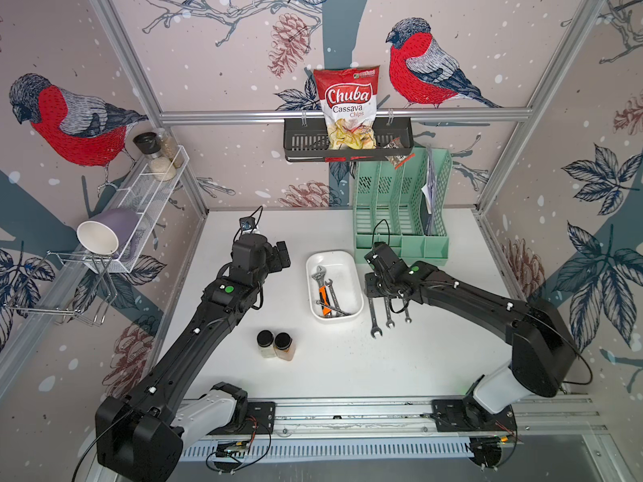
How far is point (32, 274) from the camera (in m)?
0.575
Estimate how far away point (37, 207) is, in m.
0.592
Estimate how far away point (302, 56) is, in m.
0.846
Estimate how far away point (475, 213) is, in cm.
124.6
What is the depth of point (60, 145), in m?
0.635
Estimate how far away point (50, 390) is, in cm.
60.2
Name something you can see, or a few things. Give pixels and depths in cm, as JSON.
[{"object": "small snack packet", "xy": [396, 160], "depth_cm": 91.5}, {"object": "black lid orange spice jar", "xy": [284, 348], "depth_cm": 77.4}, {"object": "purple white paper cup", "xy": [103, 234], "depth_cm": 62.0}, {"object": "red Chuba chips bag", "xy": [347, 96], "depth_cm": 81.9}, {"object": "chrome wire cup rack", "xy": [78, 288], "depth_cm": 67.4}, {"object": "black wire hanging basket", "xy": [305, 139], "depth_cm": 96.5}]
